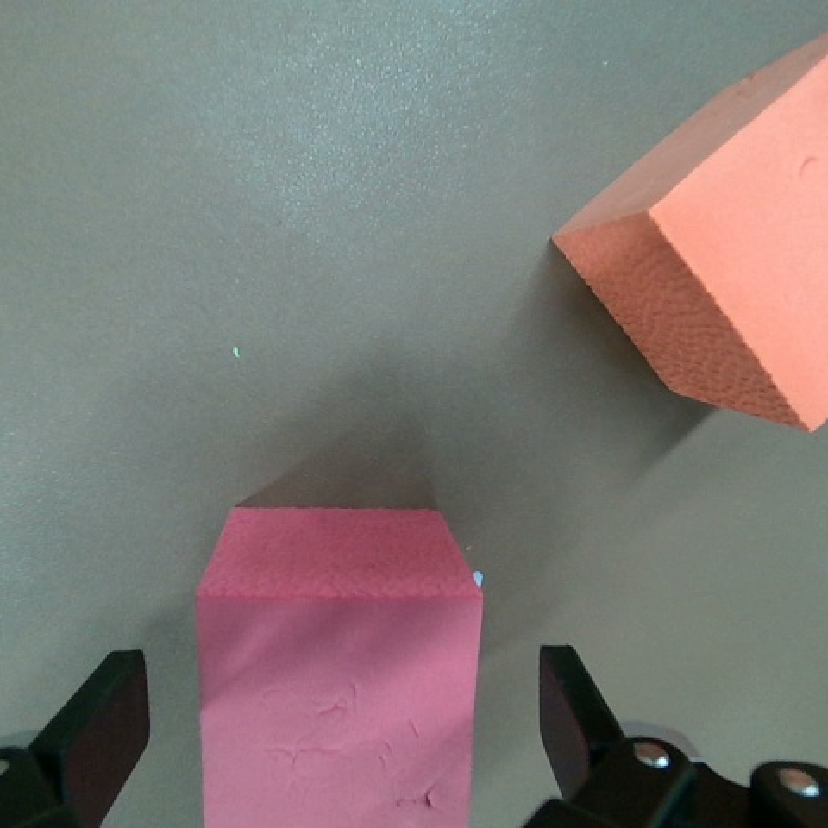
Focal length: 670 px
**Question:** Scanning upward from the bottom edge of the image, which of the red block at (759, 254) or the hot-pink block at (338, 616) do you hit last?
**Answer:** The red block

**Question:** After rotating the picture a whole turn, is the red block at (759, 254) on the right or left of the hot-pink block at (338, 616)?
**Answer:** Right

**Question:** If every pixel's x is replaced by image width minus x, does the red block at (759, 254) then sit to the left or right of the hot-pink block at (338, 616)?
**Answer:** Left

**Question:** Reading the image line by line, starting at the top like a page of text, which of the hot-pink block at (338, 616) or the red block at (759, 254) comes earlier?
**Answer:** The red block

